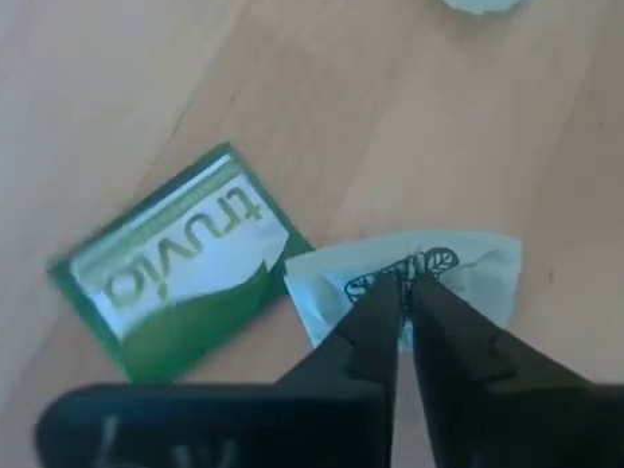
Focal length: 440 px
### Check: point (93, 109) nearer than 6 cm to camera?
No

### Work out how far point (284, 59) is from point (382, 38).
~2.7 cm

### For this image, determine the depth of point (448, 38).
~11.8 cm

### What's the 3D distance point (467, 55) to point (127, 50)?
~9.0 cm

